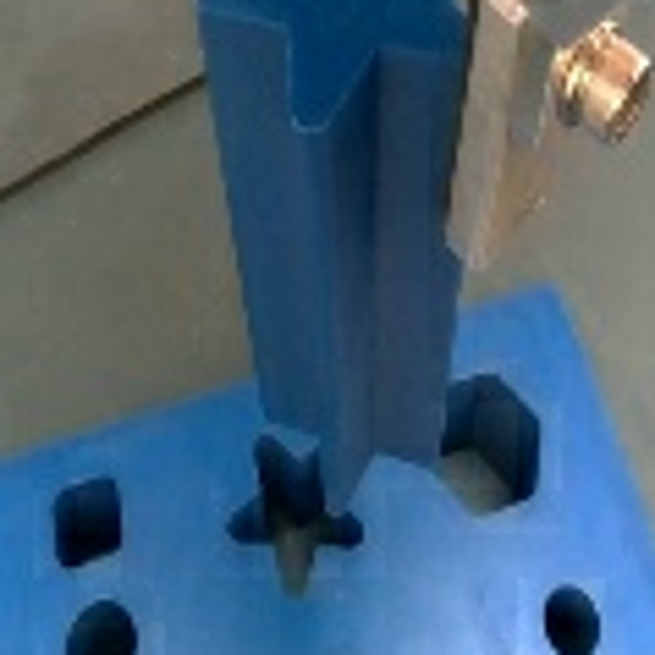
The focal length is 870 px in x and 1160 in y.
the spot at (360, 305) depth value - 15.2 cm
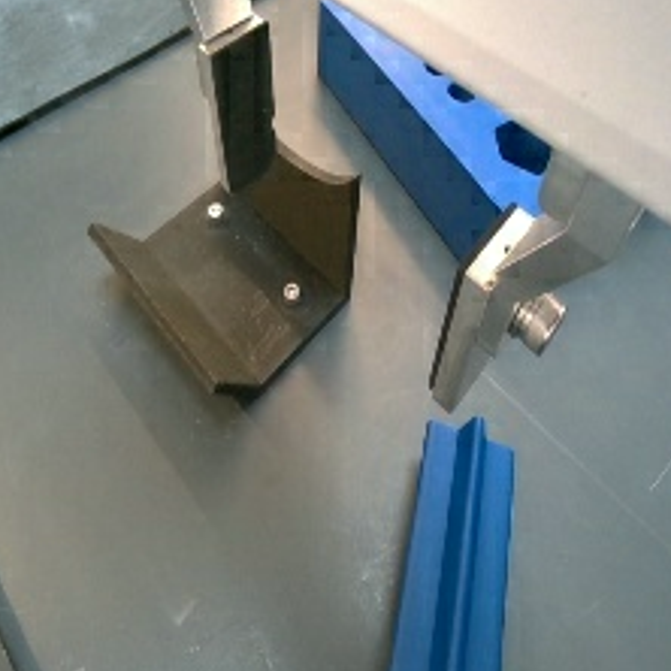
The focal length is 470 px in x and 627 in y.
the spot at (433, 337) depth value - 29.0 cm
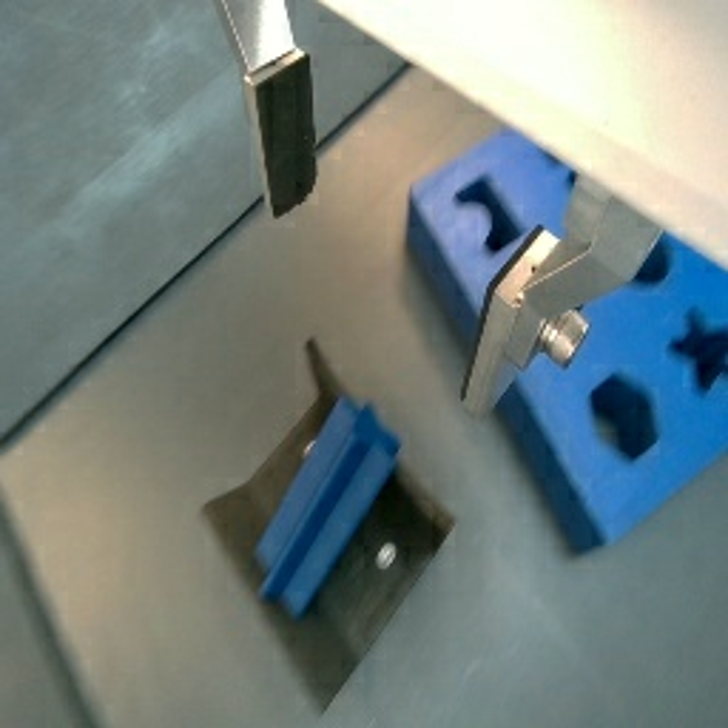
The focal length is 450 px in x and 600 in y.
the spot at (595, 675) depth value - 27.5 cm
